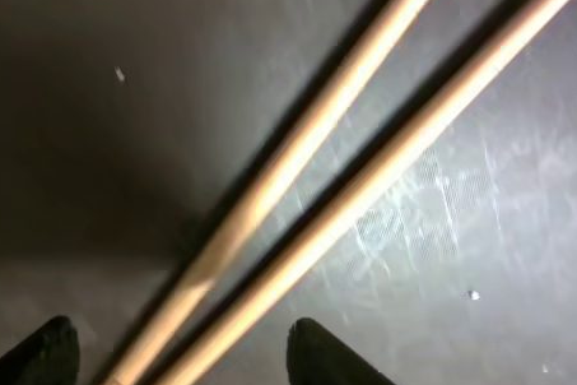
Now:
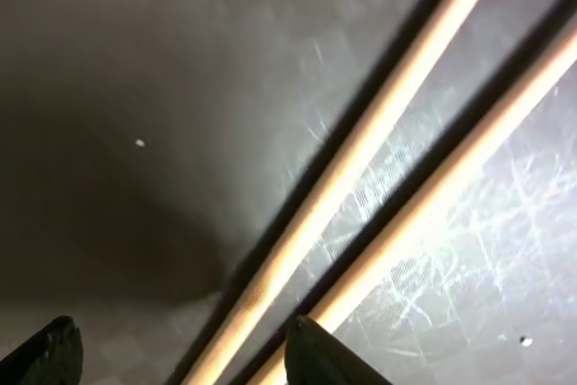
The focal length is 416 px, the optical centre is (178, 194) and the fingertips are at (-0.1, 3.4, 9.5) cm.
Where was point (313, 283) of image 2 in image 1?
[282, 229]
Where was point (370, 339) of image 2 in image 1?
[331, 289]
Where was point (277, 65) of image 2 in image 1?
[263, 6]
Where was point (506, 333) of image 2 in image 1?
[457, 287]
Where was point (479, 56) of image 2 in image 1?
[462, 8]
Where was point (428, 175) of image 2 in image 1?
[401, 126]
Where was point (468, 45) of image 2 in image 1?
out of view
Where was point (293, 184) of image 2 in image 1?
[270, 125]
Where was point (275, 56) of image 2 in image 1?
out of view
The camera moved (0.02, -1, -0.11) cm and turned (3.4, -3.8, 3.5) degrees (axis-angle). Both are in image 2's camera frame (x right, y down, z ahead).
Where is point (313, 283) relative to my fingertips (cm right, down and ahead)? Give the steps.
Match in image 1: (282, 229)
Lens distortion: small
With the camera's turn undone = (282, 229) rotated by (-3.4, 3.8, -3.5) degrees = (315, 247)
Disparity in y = 247 - 283 = -36 px
Pixels from centre = 247 - 194 = 53 px
Depth = (focal length · move down - pixels from centre · move ahead) / disparity = (416 · (-1) - 53 · (-0.11)) / (-36) = (-416 - (-5.83)) / (-36) = -410.17 / (-36) = 11.4 cm
Right of the camera = (x - centre x) · depth / focal length = (313 - 178) · 11.4 / 416 = 3.7 cm
Down from the camera = (y - centre y) · depth / focal length = (283 - 194) · 11.4 / 416 = 2.4 cm
From the fingertips = (right, down, depth) - fingertips = (3.7, 2.4, 11.4) - (-0.1, 3.4, 9.5) = (3.8, -1.0, 1.9) cm
Between the fingers? no
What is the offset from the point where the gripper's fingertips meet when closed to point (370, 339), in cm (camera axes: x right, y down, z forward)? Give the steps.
Match in image 1: (331, 289)
Lens distortion: small
With the camera's turn undone = (331, 289) rotated by (-3.4, 3.8, -3.5) degrees = (372, 308)
Disparity in y = 308 - 339 = -31 px
Pixels from centre = 308 - 194 = 114 px
Depth = (focal length · move down - pixels from centre · move ahead) / disparity = (416 · (-1) - 114 · (-0.11)) / (-31) = (-416 - (-12.54)) / (-31) = -403.46 / (-31) = 13.0 cm
Right of the camera = (x - centre x) · depth / focal length = (370 - 178) · 13.0 / 416 = 6.0 cm
Down from the camera = (y - centre y) · depth / focal length = (339 - 194) · 13.0 / 416 = 4.5 cm
From the fingertips = (right, down, depth) - fingertips = (6.0, 4.5, 13.0) - (-0.1, 3.4, 9.5) = (6.1, 1.1, 3.5) cm
Between the fingers? no
